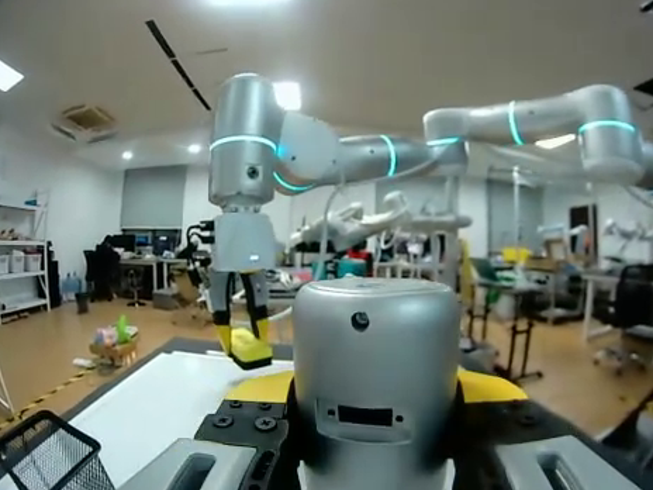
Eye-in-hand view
line length point column 591, row 306 to point column 518, row 52 (meters) = 2.69
camera-to-point column 591, row 306 distance (meters) = 2.20
camera-to-point column 270, row 28 distance (meters) = 1.86
point column 477, row 27 depth value (meters) = 1.56
